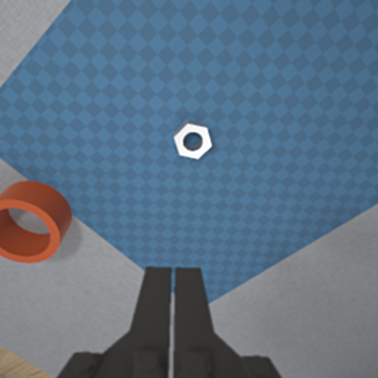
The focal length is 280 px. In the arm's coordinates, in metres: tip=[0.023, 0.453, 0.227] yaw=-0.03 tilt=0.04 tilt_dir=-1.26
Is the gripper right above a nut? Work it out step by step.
Nut: at (191, 148)
Going straight down, the gripper lands at: (173, 110)
Gap right in the picture ≈ 0.023 m
Gap up in the picture ≈ -0.043 m
Picture right, in the arm's axes = (cos(yaw), sin(yaw)) = (cos(-0.03), sin(-0.03)) = (1.000, -0.030)
Picture up, in the arm's axes = (-sin(yaw), cos(yaw)) = (0.030, 1.000)
Move = gap right × picture right + gap up × picture up = 0.023 × (1.000, -0.030) + (-0.043) × (0.030, 1.000) = (0.022, -0.044) m
Target = tip + move = (0.023, 0.453) + (0.022, -0.044) = (0.045, 0.409) m
Distance to move = √(0.022² + (-0.044)²) = 0.049 m
Lined up (within 0.02 m)? 0.049 ≥ 0.02, so no
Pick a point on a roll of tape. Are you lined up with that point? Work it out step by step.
Roll of tape: at (19, 238)
Going straight down, the gripper lands at: (173, 110)
Gap right in the picture ≈ -0.211 m
Gap up in the picture ≈ -0.177 m
Picture right, in the arm's axes = (cos(yaw), sin(yaw)) = (cos(-0.03), sin(-0.03)) = (1.000, -0.030)
Picture up, in the arm's axes = (-sin(yaw), cos(yaw)) = (0.030, 1.000)
Move = gap right × picture right + gap up × picture up = -0.211 × (1.000, -0.030) + (-0.177) × (0.030, 1.000) = (-0.216, -0.171) m
Target = tip + move = (0.023, 0.453) + (-0.216, -0.171) = (-0.193, 0.282) m
Distance to move = √((-0.216)² + (-0.171)²) = 0.275 m
Lined up (within 0.02 m)? 0.275 ≥ 0.02, so no
